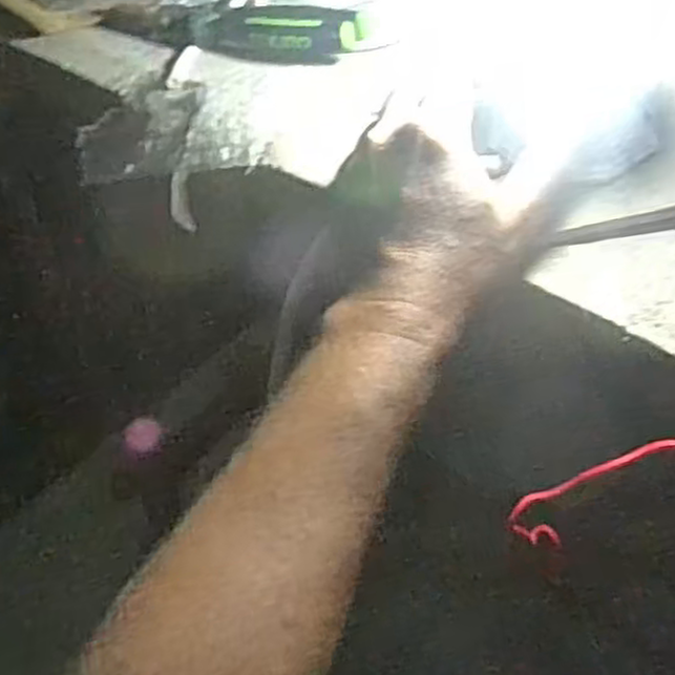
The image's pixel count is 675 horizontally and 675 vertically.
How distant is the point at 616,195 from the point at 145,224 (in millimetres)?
292

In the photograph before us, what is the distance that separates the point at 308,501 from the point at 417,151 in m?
0.142

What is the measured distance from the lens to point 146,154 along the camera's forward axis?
48.3 cm

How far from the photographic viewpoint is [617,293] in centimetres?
32.1

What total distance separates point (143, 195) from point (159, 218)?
18 millimetres

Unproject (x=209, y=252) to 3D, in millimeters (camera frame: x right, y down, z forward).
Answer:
(-71, -52, 473)

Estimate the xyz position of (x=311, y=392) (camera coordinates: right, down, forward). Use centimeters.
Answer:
(-0.7, 1.9, 28.6)

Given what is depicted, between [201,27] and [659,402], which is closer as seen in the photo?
[659,402]

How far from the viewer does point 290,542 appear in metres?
0.257

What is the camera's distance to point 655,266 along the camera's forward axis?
330 mm

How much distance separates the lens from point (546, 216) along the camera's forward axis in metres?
0.337

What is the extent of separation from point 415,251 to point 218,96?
0.695 ft

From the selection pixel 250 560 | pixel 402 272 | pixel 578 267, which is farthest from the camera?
pixel 578 267

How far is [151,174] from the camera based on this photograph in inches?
19.00

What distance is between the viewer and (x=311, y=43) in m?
0.467

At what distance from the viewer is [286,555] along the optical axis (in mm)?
255

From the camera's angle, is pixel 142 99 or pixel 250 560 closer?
pixel 250 560

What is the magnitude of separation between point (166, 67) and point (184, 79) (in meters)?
0.021

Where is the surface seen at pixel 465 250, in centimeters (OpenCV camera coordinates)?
(5.3, -3.6, 30.6)

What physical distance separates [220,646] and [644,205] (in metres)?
0.263

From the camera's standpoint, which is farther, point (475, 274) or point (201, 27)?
point (201, 27)

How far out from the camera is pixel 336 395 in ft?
0.925

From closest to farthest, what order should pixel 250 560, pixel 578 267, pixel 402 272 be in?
pixel 250 560 < pixel 402 272 < pixel 578 267
